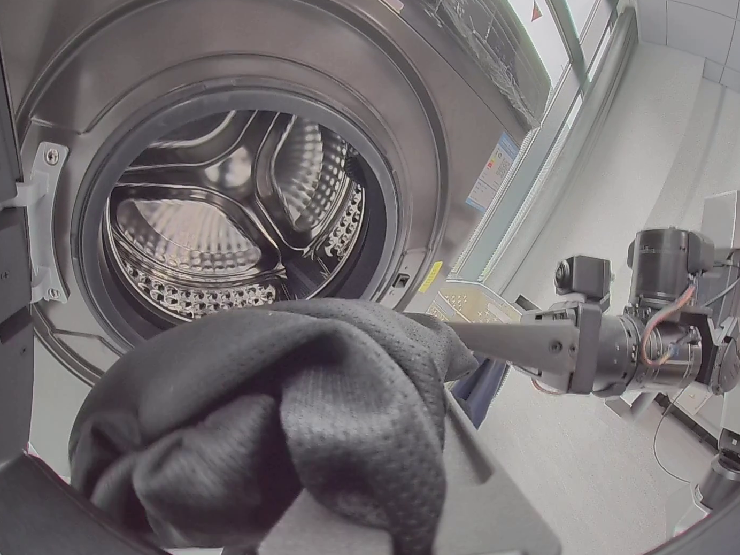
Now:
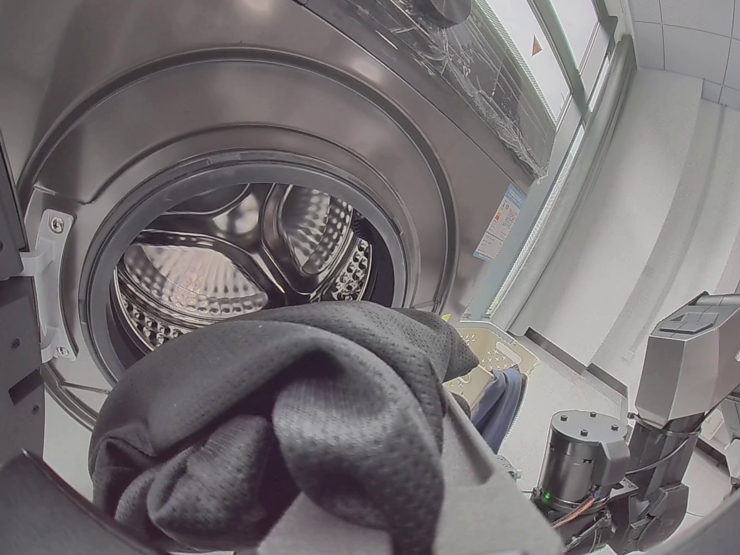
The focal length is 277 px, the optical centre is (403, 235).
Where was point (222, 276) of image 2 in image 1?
[215, 234]
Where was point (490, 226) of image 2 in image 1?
[483, 174]
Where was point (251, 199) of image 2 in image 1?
[244, 151]
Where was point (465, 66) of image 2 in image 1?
[459, 6]
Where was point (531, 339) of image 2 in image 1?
[522, 306]
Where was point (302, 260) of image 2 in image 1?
[296, 215]
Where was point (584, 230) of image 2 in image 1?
[578, 200]
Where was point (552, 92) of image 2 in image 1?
[550, 59]
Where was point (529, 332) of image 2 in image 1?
[520, 300]
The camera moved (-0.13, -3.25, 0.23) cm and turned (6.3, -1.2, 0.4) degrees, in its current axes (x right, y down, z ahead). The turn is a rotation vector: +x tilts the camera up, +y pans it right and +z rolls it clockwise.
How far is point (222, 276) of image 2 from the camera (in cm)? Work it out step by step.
Match in image 1: (215, 234)
Lens distortion: too large to triangulate
Depth by eye ≈ 46.7 cm
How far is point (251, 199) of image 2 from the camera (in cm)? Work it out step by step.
Match in image 1: (244, 151)
Lens distortion: too large to triangulate
Depth by eye ≈ 44.1 cm
